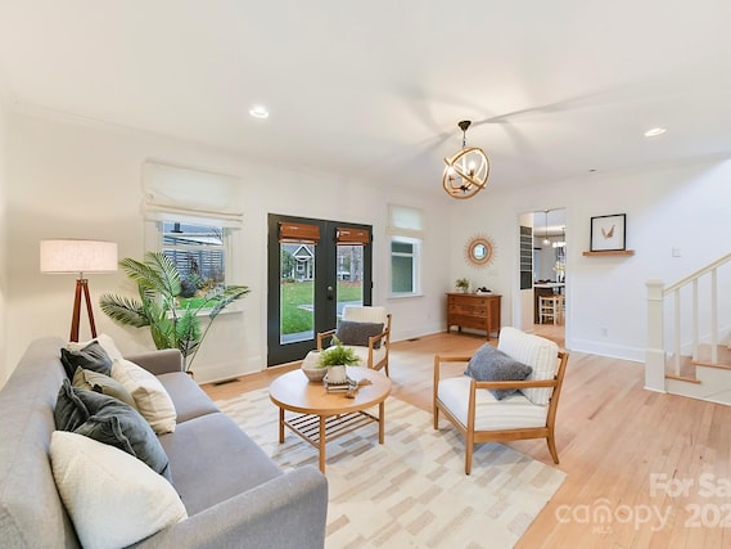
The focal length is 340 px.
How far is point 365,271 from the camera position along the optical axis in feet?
17.4

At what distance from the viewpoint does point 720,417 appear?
280 centimetres

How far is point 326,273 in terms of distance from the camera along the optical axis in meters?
4.82

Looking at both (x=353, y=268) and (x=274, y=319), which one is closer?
(x=274, y=319)

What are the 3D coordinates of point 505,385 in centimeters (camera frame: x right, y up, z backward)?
(84, -66, -203)

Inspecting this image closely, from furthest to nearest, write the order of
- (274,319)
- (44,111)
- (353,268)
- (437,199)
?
(437,199) → (353,268) → (274,319) → (44,111)

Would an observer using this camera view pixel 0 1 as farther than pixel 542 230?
No

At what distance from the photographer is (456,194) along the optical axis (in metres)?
3.16

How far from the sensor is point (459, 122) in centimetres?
308

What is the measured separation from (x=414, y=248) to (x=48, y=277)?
4877mm

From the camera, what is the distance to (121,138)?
10.8 feet

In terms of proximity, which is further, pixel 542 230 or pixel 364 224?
pixel 542 230

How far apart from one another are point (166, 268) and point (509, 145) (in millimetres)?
3765

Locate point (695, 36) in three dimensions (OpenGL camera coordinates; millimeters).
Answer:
(1907, 1373, -1928)

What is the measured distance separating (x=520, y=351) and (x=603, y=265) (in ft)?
11.7

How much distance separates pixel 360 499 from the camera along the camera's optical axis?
6.18 feet

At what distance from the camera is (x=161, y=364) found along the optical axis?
8.67 feet

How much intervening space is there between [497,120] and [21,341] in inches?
179

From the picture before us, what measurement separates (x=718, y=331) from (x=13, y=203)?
23.8ft

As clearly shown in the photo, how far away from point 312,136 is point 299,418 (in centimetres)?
266

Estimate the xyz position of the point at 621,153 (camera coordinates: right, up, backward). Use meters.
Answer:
(2.99, 1.41, -3.91)

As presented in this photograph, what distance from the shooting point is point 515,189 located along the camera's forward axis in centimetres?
568

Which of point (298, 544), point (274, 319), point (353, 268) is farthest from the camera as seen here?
point (353, 268)
